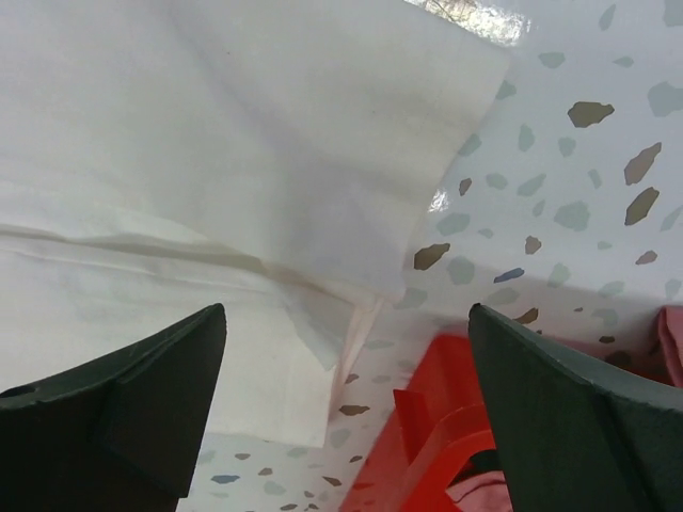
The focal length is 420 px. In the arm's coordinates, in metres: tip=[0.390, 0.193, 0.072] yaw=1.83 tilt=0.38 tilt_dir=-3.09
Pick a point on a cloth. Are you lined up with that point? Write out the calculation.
Cloth: pixel (482, 493)
Where the gripper would land: (337, 241)
Offset right in the picture ≈ 0.097 m
Offset up in the picture ≈ -0.193 m
Picture right, in the arm's axes = (cos(yaw), sin(yaw)) = (cos(1.83), sin(1.83)) = (-0.256, 0.967)
Picture up, in the arm's axes = (-sin(yaw), cos(yaw)) = (-0.967, -0.256)
Move = offset right * picture right + offset up * picture up = 0.097 * (-0.256, 0.967) + (-0.193) * (-0.967, -0.256) = (0.162, 0.143) m
Target = tip + move = (0.390, 0.193) + (0.162, 0.143) = (0.552, 0.336) m
Distance to move = sqrt(0.162^2 + 0.143^2) = 0.216 m
Lined up (within 0.02 m)? 0.216 >= 0.02, so no
